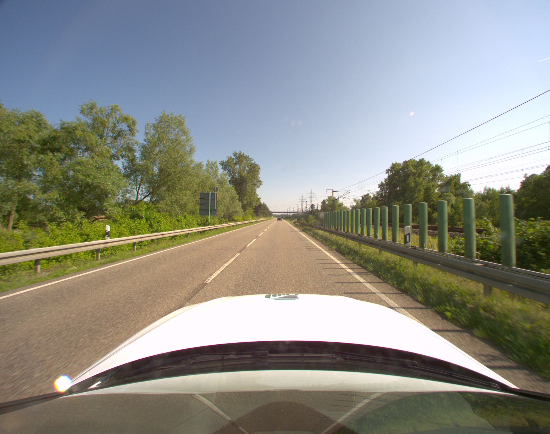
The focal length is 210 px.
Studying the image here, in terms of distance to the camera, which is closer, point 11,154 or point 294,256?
point 294,256

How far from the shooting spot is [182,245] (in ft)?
38.2

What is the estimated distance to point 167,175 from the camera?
19.1 metres

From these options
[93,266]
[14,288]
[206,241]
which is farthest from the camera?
[206,241]

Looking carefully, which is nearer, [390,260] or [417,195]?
[390,260]

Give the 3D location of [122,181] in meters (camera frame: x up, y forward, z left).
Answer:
(2.75, 16.51, 12.50)

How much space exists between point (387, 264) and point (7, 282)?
395 inches

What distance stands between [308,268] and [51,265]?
9706 mm

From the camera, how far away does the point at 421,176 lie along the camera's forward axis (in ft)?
233

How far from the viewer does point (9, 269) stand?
5.52 metres

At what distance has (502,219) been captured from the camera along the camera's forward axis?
349 centimetres

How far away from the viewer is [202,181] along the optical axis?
30.3 m

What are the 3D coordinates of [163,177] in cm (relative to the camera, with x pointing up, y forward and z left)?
(356, 1962, 1095)

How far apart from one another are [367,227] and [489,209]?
55670mm

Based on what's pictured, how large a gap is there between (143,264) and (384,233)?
8.43 metres

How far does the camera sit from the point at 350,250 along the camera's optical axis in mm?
8350

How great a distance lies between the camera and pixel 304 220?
103ft

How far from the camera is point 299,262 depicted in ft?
22.5

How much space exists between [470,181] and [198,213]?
8120cm

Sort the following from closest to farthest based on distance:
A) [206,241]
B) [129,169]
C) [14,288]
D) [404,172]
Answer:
[14,288] → [206,241] → [129,169] → [404,172]

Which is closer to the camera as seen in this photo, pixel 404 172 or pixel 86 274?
pixel 86 274

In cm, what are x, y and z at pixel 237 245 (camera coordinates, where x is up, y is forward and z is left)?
(-161, 1112, 225)

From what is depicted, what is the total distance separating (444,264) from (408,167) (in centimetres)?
8282
